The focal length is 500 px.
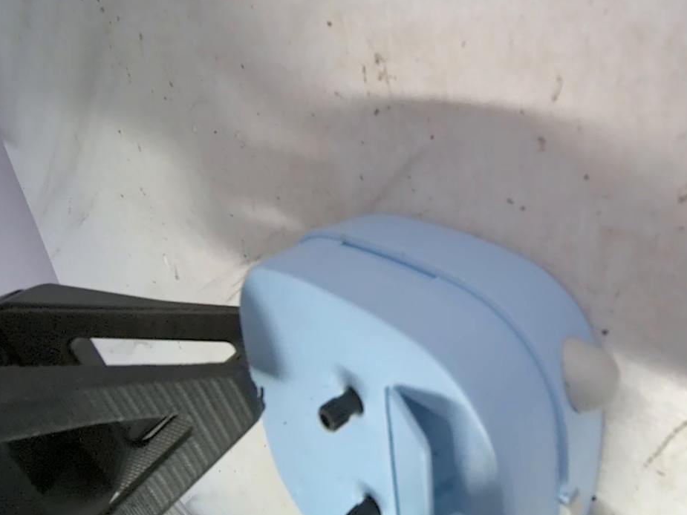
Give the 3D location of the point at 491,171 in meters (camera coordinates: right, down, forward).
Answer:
(0.033, -0.018, 0.108)

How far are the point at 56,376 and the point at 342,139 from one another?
0.09 m

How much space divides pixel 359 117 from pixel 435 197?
30 millimetres

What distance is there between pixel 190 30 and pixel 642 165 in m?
0.16

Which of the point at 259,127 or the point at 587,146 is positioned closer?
the point at 587,146

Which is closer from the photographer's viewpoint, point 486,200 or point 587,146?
point 587,146

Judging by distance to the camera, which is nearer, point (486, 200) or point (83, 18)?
point (486, 200)

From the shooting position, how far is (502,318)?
0.09m

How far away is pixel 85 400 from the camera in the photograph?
0.404ft

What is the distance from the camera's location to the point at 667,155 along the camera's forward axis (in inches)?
3.06

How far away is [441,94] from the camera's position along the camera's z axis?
0.11m

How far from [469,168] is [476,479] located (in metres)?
0.06

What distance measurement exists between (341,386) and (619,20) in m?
0.08

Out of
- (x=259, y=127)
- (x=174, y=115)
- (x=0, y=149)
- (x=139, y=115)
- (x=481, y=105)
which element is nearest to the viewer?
(x=481, y=105)

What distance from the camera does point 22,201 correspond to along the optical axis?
1.924 ft

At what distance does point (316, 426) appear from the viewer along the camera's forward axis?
0.12 meters

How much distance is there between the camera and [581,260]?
0.317ft

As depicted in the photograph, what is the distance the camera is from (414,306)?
0.09 meters

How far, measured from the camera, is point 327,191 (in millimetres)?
158

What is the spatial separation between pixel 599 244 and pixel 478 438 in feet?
0.14

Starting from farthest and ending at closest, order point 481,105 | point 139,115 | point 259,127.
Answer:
point 139,115, point 259,127, point 481,105

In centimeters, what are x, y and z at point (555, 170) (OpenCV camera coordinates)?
(4.3, -1.6, 9.5)

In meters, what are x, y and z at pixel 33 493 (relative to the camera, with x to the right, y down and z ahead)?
(-0.074, 0.054, 0.136)
